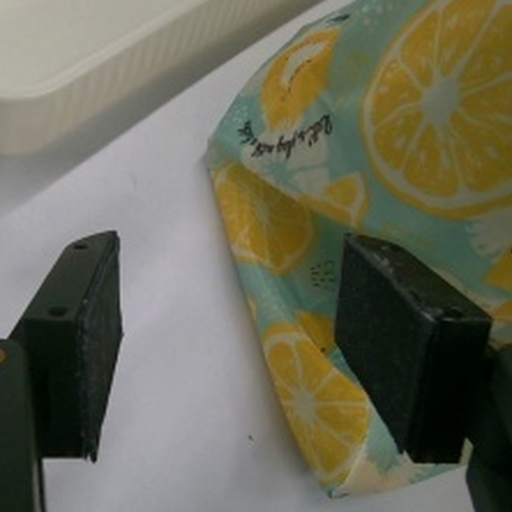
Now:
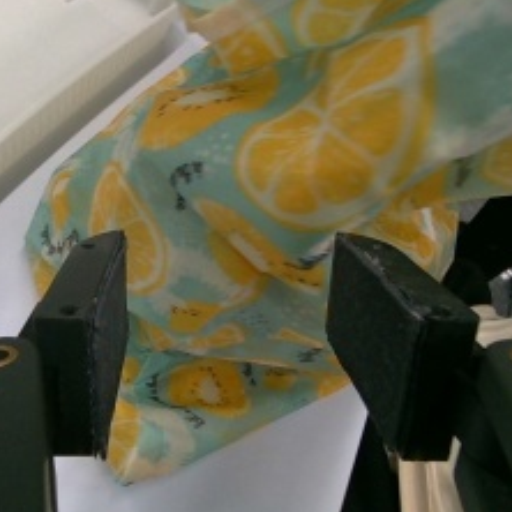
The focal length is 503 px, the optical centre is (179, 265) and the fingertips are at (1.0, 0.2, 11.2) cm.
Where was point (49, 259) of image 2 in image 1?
[252, 162]
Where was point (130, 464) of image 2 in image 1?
[355, 468]
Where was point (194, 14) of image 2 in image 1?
out of view
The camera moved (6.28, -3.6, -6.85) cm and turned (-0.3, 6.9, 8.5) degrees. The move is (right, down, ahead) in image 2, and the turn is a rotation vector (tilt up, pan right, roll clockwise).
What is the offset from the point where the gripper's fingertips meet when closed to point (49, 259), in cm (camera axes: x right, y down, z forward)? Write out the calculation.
In image 1: (252, 162)
Lens distortion: small
Without the rotation = (252, 162) rotated by (0.3, -6.9, -8.5) degrees = (175, 155)
Parallax in x = 175 − 49 = 126 px
Pixels from centre = 175 − 179 = -4 px
Depth = (focal length × move right − pixels from centre × move ahead) / parallax = (503 × 6.28 − (-4) × (-6.85)) / 126 = (3158.84 − 27.4) / 126 = 3131.44 / 126 = 24.9 cm
Right of the camera = (x − centre x) × depth / focal length = (49 − 179) × 24.9 / 503 = -6.4 cm
Down from the camera = (y − centre y) × depth / focal length = (259 − 265) × 24.9 / 503 = -0.3 cm
From the fingertips = (right, down, depth) − fingertips = (-6.4, -0.3, 24.9) − (1.0, 0.2, 11.2) = (-7.4, -0.5, 13.7) cm
Between the fingers? no
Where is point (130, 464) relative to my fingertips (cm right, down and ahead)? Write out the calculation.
In image 1: (355, 468)
Lens distortion: small
Without the rotation = (355, 468) rotated by (0.3, -6.9, -8.5) degrees = (316, 435)
Parallax in x = 316 − 130 = 186 px
Pixels from centre = 316 − 179 = 137 px
Depth = (focal length × move right − pixels from centre × move ahead) / parallax = (503 × 6.28 − 137 × (-6.85)) / 186 = (3158.84 − (-938.45)) / 186 = 4097.29 / 186 = 22.0 cm
Right of the camera = (x − centre x) × depth / focal length = (130 − 179) × 22.0 / 503 = -2.1 cm
Down from the camera = (y − centre y) × depth / focal length = (464 − 265) × 22.0 / 503 = 8.7 cm
From the fingertips = (right, down, depth) − fingertips = (-2.1, 8.7, 22.0) − (1.0, 0.2, 11.2) = (-3.1, 8.5, 10.8) cm
Between the fingers? no
